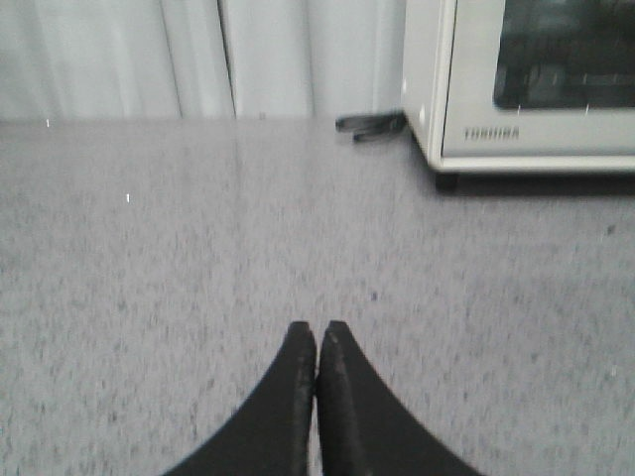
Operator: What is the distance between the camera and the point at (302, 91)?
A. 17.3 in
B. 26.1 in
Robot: B.
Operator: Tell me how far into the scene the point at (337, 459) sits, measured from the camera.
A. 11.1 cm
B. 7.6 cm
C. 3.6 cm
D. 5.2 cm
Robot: B.
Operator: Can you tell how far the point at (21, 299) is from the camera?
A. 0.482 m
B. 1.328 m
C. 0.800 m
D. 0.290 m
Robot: D.
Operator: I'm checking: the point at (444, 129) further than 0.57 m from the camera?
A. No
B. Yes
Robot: A.
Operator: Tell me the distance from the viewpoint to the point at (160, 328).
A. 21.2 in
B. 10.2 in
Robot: B.
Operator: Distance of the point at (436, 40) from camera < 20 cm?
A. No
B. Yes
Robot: A.
